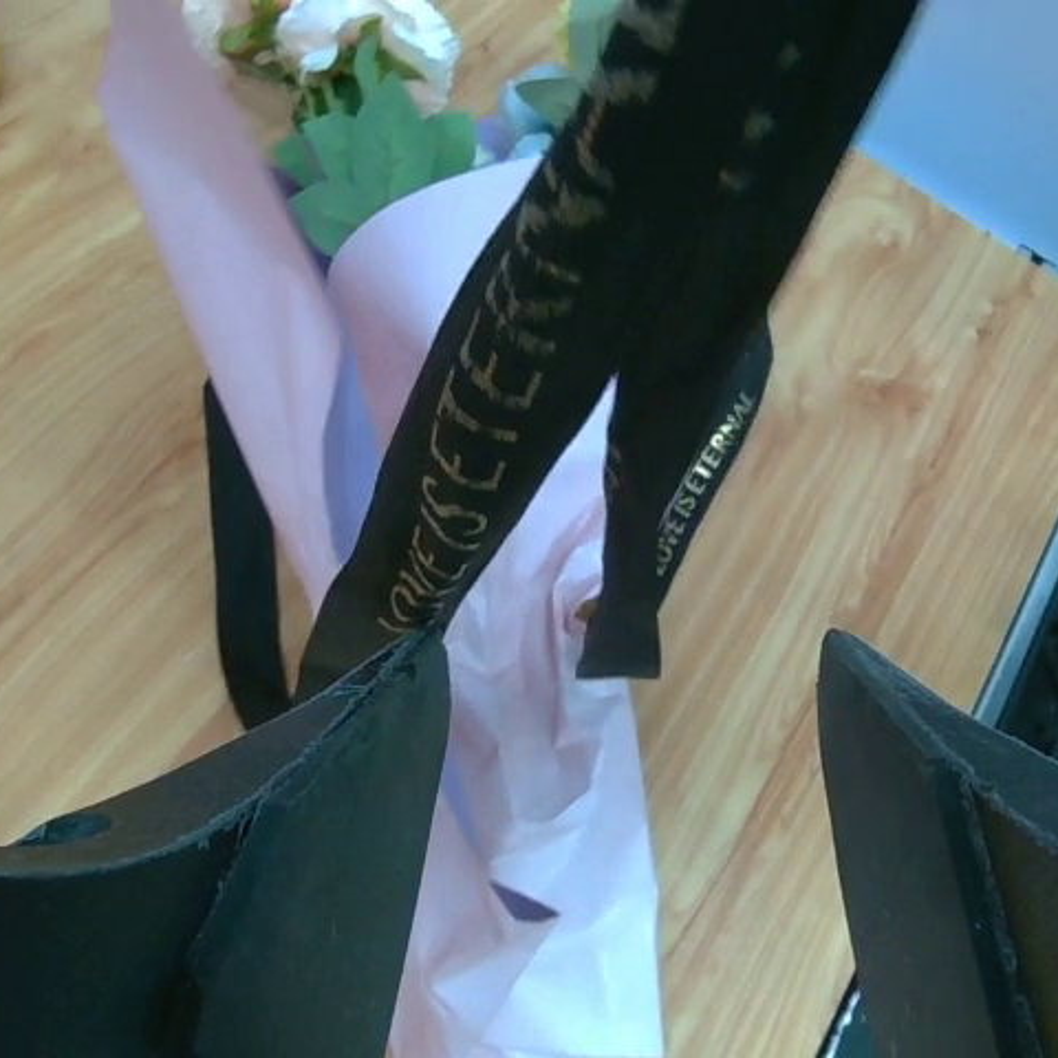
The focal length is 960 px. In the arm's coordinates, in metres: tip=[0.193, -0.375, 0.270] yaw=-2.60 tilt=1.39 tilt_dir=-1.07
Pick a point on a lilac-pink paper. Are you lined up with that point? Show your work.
Lilac-pink paper: at (534, 953)
Going straight down, the gripper lands at: (515, 871)
Error right in the image ≈ 0.009 m
Error up in the image ≈ -0.025 m
Image right, in the arm's axes = (cos(yaw), sin(yaw)) = (cos(-2.60), sin(-2.60)) = (-0.857, -0.516)
Image up, in the arm's axes = (-sin(yaw), cos(yaw)) = (0.516, -0.857)
Move = error right · image right + error up · image up = 0.009 · (-0.857, -0.516) + (-0.025) · (0.516, -0.857) = (-0.021, 0.017) m
Target = tip + move = (0.193, -0.375) + (-0.021, 0.017) = (0.172, -0.358) m
Length of the move = √((-0.021)² + 0.017²) = 0.027 m
Lined up (within 0.02 m)? 0.027 ≥ 0.02, so no
